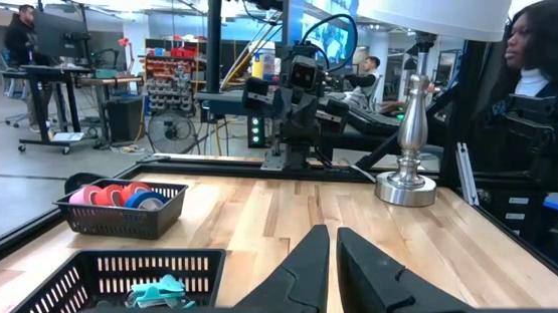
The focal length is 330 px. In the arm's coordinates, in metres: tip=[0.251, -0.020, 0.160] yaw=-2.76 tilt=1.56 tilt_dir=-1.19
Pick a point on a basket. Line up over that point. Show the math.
Basket: at (68, 286)
Going straight down, the gripper lands: below the picture
Offset right in the picture ≈ -0.200 m
Offset up in the picture ≈ 0.127 m
Picture right, in the arm's axes = (cos(yaw), sin(yaw)) = (cos(-2.76), sin(-2.76)) = (-0.928, -0.372)
Picture up, in the arm's axes = (-sin(yaw), cos(yaw)) = (0.372, -0.928)
Move = offset right * picture right + offset up * picture up = -0.200 * (-0.928, -0.372) + 0.127 * (0.372, -0.928) = (0.233, -0.043) m
New position = tip + move = (0.251, -0.020) + (0.233, -0.043) = (0.484, -0.063) m
Length of the move = sqrt(0.233^2 + (-0.043)^2) = 0.237 m
Lined up to begin with (within 0.02 m)? 0.237 >= 0.02, so no
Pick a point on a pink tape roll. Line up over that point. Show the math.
Pink tape roll: at (81, 197)
Going straight down, the gripper lands: below the picture
Offset right in the picture ≈ -0.265 m
Offset up in the picture ≈ 0.254 m
Picture right, in the arm's axes = (cos(yaw), sin(yaw)) = (cos(-2.76), sin(-2.76)) = (-0.928, -0.372)
Picture up, in the arm's axes = (-sin(yaw), cos(yaw)) = (0.372, -0.928)
Move = offset right * picture right + offset up * picture up = -0.265 * (-0.928, -0.372) + 0.254 * (0.372, -0.928) = (0.340, -0.137) m
New position = tip + move = (0.251, -0.020) + (0.340, -0.137) = (0.591, -0.157) m
Length of the move = sqrt(0.340^2 + (-0.137)^2) = 0.367 m
Lined up to begin with (within 0.02 m)? 0.367 >= 0.02, so no
